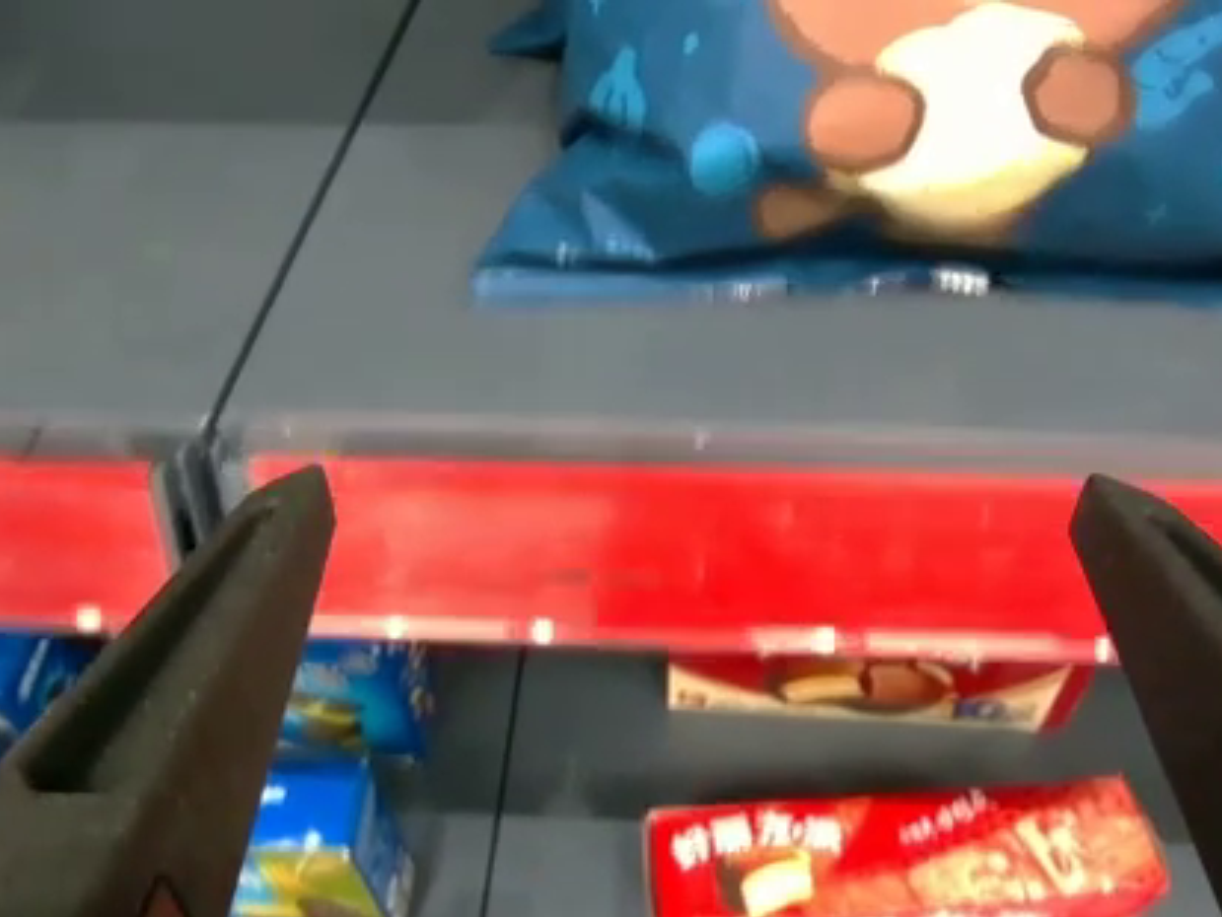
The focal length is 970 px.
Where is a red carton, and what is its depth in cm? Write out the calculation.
Location: (818, 891)
Endpoints: (654, 906), (1165, 871)
Size in pixels = √((1165 − 654)² + (906 − 871)²) = 512 px
Real size ≈ 24.6 cm
Depth = focal length × real size ÷ size in pixels = 970 × 24.6 ÷ 512 = 46.6 cm
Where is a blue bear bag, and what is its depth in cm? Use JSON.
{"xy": [826, 146], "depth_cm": 20.1}
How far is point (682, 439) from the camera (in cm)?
20.8
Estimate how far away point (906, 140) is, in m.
0.201
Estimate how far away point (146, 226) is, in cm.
26.1
